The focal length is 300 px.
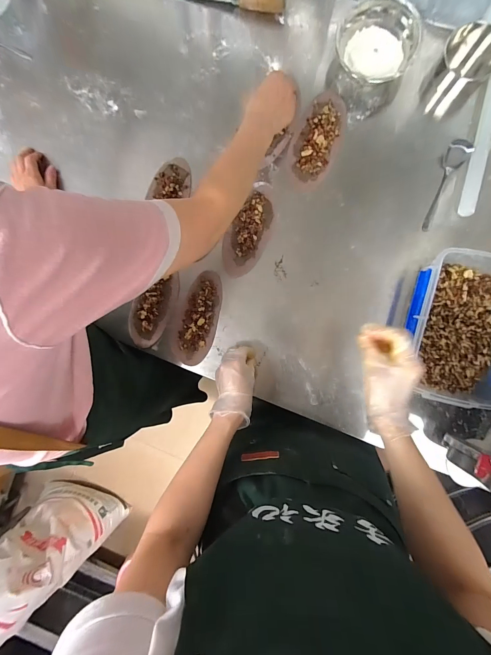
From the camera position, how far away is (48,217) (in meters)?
0.237

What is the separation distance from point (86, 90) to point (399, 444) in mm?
862

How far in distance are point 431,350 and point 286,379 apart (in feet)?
0.895

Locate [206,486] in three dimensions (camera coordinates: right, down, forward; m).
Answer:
(-0.058, 0.233, 0.435)

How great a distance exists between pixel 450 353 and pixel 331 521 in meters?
0.405

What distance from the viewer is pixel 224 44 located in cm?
59.2

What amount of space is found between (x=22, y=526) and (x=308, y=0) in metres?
1.894

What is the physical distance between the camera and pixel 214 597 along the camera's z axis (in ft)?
0.754

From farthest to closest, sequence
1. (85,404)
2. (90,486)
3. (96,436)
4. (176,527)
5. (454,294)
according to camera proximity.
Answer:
(90,486)
(454,294)
(96,436)
(85,404)
(176,527)

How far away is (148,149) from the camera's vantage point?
0.631 metres

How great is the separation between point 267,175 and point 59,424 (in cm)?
55.8

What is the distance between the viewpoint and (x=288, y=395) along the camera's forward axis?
0.602 m

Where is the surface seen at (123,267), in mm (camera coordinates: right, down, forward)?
(-125, -62, 304)

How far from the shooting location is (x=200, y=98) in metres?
0.602

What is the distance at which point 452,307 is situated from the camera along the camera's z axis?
557 mm

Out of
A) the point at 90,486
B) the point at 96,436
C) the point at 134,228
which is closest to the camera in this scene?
the point at 134,228

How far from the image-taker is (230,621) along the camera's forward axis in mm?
215

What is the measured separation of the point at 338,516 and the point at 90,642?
9.63 inches

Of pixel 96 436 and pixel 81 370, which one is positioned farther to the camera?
pixel 96 436

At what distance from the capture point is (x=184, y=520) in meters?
0.395

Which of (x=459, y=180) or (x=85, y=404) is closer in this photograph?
(x=85, y=404)

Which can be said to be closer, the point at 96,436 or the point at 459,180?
the point at 96,436

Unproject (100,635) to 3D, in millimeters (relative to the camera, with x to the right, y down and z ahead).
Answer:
(-115, 245, 236)
